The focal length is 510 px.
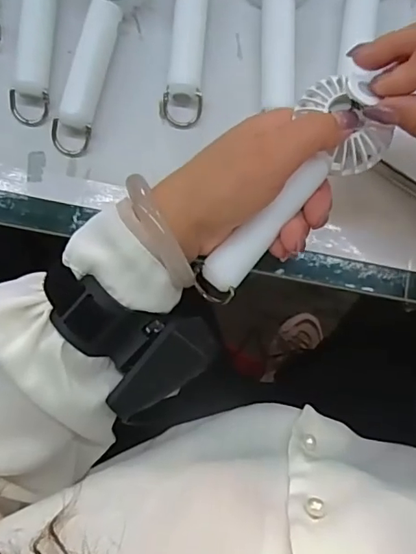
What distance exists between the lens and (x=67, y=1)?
384 millimetres

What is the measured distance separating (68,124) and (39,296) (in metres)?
0.150

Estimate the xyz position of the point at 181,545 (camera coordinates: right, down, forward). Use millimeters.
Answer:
(-10, 106, 206)

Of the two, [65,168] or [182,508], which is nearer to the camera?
[182,508]

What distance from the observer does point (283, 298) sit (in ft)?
3.480

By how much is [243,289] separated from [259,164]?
77.7 centimetres

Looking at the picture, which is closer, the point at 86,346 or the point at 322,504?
the point at 322,504

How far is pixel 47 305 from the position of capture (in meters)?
0.281

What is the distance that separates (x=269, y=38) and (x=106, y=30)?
0.395 feet

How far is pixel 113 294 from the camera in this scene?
0.272m

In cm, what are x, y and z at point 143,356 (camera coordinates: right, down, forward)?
(-3.6, 4.4, 28.7)

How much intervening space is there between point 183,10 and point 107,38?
0.199 feet

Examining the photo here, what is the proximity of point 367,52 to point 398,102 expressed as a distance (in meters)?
0.035

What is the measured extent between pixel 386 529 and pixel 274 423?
4.10 inches

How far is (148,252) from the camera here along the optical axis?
0.268 metres

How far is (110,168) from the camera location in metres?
0.386

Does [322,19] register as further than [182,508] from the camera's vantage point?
Yes

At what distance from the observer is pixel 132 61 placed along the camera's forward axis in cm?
38.6

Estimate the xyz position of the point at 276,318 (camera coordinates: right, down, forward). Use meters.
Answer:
(0.142, 0.084, 1.051)

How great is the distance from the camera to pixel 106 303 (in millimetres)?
273

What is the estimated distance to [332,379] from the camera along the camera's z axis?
731mm

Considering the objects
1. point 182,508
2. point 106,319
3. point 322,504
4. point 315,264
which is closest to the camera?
point 182,508

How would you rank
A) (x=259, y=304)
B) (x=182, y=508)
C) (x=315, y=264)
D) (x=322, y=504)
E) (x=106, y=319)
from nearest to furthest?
(x=182, y=508) → (x=322, y=504) → (x=106, y=319) → (x=315, y=264) → (x=259, y=304)
